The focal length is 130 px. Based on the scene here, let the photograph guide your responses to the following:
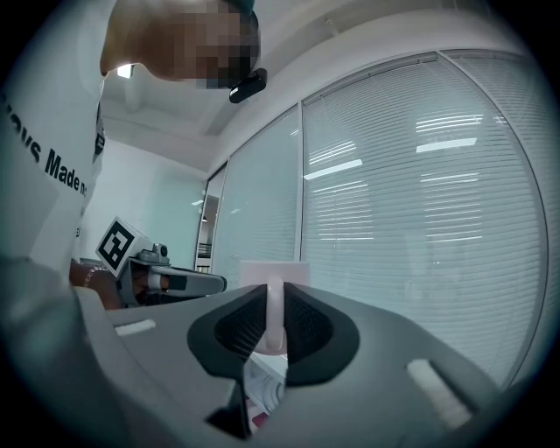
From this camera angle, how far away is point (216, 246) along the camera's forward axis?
1500mm

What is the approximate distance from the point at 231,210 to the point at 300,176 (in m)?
0.888

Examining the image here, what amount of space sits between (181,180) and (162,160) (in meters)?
0.587

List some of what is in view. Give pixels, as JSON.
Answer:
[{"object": "white handle", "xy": [273, 325]}]

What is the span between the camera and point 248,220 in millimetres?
1071

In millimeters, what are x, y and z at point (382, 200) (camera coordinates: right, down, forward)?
(415, -84, 452)

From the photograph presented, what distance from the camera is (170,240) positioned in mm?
2028

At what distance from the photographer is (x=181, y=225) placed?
218.5cm

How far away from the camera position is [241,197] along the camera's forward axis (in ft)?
4.064

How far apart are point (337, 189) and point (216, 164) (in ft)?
7.700

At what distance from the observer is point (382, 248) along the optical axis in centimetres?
42.2

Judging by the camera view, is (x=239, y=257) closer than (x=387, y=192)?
No

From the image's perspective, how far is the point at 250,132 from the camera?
144.3 cm

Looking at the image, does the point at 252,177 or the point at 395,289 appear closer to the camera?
the point at 395,289

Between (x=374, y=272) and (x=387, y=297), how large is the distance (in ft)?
0.354

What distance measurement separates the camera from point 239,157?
1.539 metres

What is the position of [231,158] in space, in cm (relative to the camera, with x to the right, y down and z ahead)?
(-70.7, -91.6, 175.8)

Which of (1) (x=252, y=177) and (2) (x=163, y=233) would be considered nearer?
(1) (x=252, y=177)
